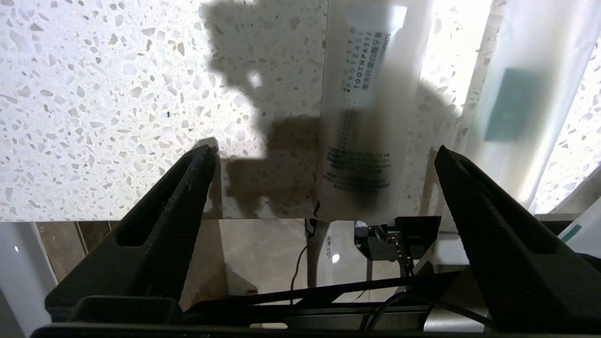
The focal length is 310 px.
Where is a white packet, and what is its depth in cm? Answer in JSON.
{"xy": [378, 29], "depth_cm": 10.8}
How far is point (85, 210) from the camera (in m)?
0.15
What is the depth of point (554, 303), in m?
0.07
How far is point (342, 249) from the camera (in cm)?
87.6
